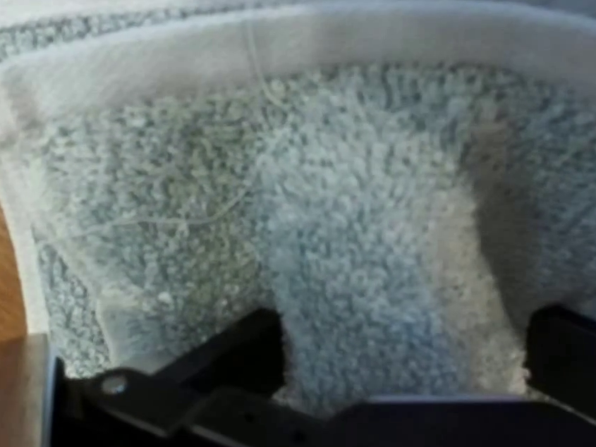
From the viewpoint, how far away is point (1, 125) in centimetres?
12.2

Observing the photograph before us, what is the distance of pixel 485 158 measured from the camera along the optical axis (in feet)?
0.398

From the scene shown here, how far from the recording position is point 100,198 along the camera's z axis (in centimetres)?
12.6

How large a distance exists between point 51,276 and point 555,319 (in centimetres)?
12.7

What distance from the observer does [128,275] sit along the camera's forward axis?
0.133 meters

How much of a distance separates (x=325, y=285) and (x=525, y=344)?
57 millimetres

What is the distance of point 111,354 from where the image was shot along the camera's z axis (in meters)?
0.141

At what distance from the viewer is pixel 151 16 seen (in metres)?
0.116

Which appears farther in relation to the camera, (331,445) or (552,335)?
(552,335)

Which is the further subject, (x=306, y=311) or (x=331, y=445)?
(x=306, y=311)

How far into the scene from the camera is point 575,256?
126 millimetres

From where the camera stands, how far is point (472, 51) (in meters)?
0.117

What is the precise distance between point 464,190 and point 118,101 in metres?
0.084

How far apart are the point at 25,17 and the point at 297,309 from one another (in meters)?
0.093

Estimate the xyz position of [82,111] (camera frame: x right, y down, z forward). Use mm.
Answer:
(-50, -26, 121)

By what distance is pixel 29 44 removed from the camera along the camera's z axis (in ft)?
0.385

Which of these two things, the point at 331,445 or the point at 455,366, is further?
the point at 455,366

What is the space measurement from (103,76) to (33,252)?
49 mm

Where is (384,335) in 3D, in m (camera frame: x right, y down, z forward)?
(0.022, 0.028, 0.130)

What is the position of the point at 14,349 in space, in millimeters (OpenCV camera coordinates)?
(-58, 26, 106)
